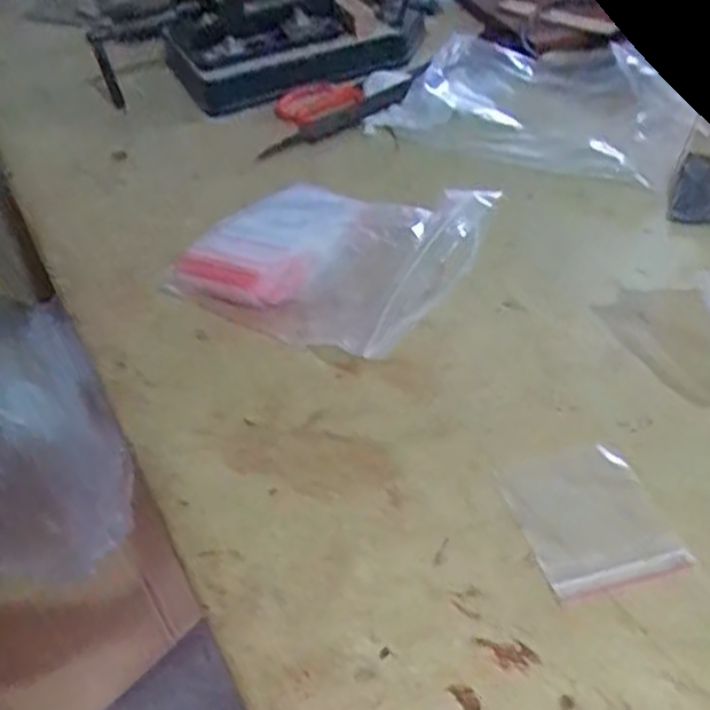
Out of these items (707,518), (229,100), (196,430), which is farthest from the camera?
(229,100)

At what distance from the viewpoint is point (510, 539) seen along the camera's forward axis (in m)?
0.365

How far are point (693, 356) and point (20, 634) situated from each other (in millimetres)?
812

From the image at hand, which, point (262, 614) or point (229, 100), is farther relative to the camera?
point (229, 100)

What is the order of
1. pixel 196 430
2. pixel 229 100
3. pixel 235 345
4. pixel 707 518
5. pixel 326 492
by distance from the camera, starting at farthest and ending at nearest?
pixel 229 100, pixel 235 345, pixel 196 430, pixel 326 492, pixel 707 518

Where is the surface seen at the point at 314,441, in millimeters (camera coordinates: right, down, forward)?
(-22, 46, 431)

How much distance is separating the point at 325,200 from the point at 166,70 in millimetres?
522

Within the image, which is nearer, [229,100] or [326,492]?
[326,492]

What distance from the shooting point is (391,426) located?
43.7 centimetres

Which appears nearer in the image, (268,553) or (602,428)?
(268,553)

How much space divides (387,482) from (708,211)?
0.971ft

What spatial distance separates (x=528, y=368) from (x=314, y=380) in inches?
4.81

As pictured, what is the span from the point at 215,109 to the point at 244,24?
138 mm

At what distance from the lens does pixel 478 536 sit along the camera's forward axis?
1.219 ft

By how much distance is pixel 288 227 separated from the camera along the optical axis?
21.57 inches

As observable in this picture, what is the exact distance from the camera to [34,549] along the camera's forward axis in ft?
2.587

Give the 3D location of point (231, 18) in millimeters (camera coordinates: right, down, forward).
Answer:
(-123, -336, 808)

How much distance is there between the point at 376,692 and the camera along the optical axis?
0.321 meters

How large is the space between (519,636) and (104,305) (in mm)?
353

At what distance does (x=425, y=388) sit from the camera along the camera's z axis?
45.7 centimetres

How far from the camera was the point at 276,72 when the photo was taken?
786 millimetres

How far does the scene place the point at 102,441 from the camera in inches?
31.16

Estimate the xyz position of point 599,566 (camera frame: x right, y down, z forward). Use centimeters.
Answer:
(10.5, 9.1, 34.8)
